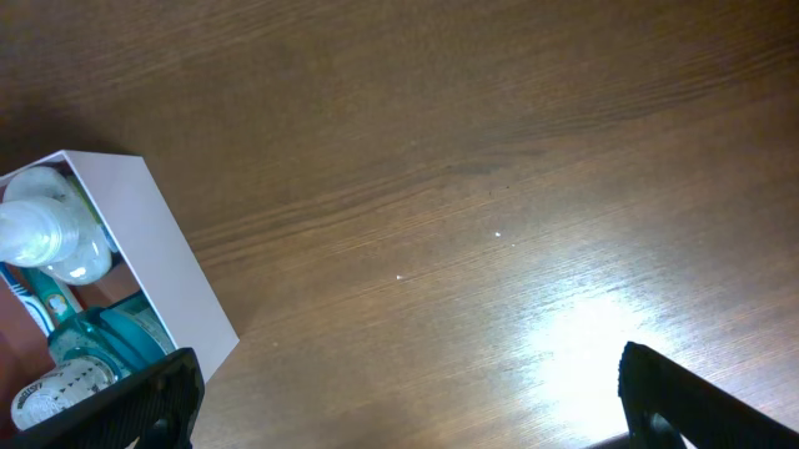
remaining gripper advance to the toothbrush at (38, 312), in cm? Approximately 20.9 centimeters.
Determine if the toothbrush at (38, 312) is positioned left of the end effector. Yes.
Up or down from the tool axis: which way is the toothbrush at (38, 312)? Down.
